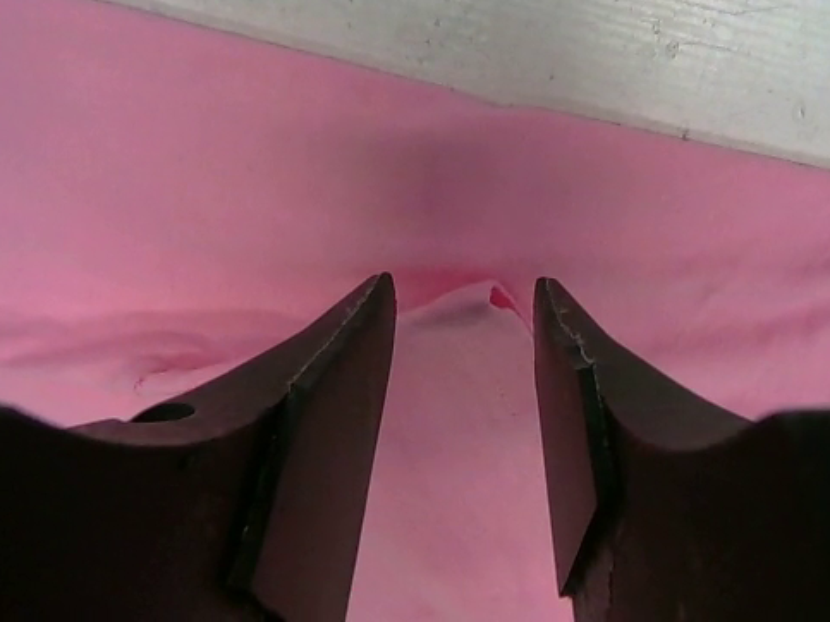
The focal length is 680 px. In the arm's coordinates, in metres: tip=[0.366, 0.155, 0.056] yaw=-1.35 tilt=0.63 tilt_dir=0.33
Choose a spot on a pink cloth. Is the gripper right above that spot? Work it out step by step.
Pink cloth: pixel (167, 191)
Spot straight below the gripper: (479, 242)
Offset right in the picture ≈ -0.088 m
Offset up in the picture ≈ 0.013 m
Picture right, in the arm's axes = (cos(yaw), sin(yaw)) = (cos(-1.35), sin(-1.35)) = (0.219, -0.976)
Picture up, in the arm's axes = (-sin(yaw), cos(yaw)) = (0.976, 0.219)
Move = offset right · picture right + offset up · picture up = -0.088 · (0.219, -0.976) + 0.013 · (0.976, 0.219) = (-0.007, 0.089) m
Target = tip + move = (0.366, 0.155) + (-0.007, 0.089) = (0.359, 0.244) m
Distance to move = √((-0.007)² + 0.089²) = 0.089 m
Lined up (within 0.02 m)? 0.089 ≥ 0.02, so no
